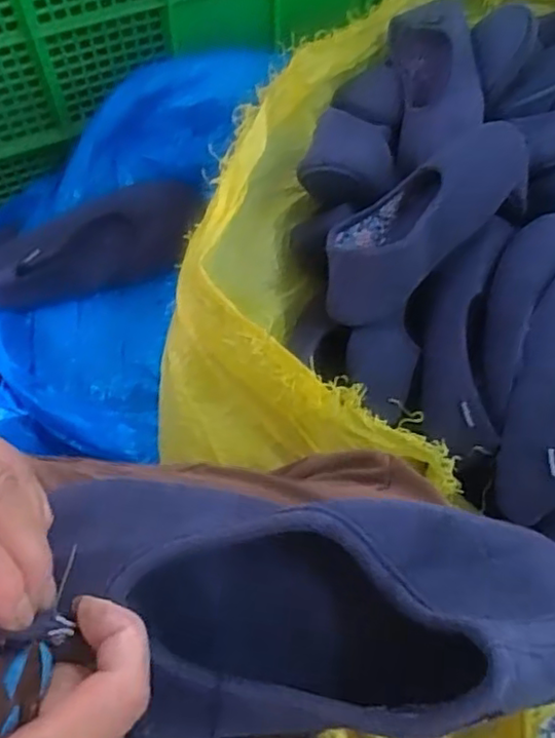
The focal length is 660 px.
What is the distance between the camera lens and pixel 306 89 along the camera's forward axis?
0.710 metres

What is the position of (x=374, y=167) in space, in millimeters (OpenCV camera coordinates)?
(96, -199, 634)

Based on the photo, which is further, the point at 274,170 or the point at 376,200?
the point at 274,170

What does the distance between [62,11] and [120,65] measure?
3.97 inches

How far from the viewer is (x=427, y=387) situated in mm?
640

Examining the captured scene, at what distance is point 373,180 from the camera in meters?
0.628

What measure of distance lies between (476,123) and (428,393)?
0.923 ft

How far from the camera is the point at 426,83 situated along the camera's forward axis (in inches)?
30.29

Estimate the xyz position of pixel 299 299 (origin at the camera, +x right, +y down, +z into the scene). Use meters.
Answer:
(0.024, -0.075, 0.693)

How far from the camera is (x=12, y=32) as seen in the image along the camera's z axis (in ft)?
2.404

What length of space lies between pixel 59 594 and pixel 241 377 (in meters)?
0.310

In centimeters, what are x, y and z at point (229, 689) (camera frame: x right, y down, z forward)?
(-1.7, 11.8, 25.4)

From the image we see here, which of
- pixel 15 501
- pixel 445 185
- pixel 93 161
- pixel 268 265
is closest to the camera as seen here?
pixel 15 501

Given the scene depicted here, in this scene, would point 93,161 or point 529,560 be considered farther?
point 93,161

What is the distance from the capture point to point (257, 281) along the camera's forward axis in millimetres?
688

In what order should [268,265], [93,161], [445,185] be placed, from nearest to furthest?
[445,185], [268,265], [93,161]

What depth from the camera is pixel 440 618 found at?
0.233 m

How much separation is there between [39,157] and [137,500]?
29.17 inches

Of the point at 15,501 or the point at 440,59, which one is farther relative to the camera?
the point at 440,59

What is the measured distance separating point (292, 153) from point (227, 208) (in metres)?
0.201

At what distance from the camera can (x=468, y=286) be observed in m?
0.637

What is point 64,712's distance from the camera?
213mm

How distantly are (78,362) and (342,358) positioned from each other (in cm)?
30.4
